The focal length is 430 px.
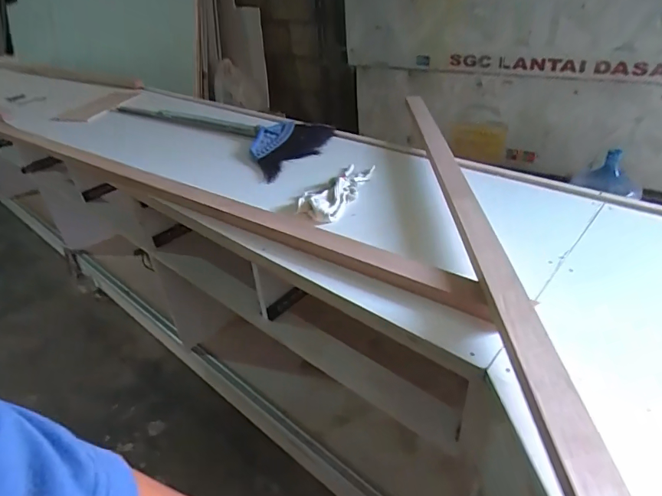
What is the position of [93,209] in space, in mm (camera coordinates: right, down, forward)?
(-865, -141, 1560)

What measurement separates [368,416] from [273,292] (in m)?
0.545

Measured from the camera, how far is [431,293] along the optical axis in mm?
667

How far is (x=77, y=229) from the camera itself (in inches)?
65.27

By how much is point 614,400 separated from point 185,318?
1.374 metres

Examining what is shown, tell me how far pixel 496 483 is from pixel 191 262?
88.7cm

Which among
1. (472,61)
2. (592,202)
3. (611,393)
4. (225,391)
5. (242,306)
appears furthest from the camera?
(472,61)

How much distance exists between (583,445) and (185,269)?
102.6 centimetres

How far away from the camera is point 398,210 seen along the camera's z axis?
0.973 metres

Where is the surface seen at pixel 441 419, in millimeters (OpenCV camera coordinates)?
(189, 294, 731)

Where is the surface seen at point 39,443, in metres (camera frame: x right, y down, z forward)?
(-0.116, 0.078, 0.170)

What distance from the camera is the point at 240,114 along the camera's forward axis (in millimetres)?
1595

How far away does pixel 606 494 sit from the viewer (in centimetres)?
37.2

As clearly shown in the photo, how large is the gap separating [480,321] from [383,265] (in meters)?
0.173

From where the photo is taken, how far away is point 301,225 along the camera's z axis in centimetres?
85.4

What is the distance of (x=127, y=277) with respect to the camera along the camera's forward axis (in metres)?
1.872

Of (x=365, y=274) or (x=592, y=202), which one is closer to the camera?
(x=365, y=274)

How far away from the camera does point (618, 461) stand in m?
0.449

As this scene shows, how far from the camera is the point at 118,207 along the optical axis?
58.06 inches

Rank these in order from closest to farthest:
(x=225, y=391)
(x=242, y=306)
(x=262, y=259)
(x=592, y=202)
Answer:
(x=262, y=259) → (x=592, y=202) → (x=242, y=306) → (x=225, y=391)

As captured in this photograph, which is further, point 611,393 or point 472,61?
point 472,61

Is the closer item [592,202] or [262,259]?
[262,259]

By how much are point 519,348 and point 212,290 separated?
0.825 meters
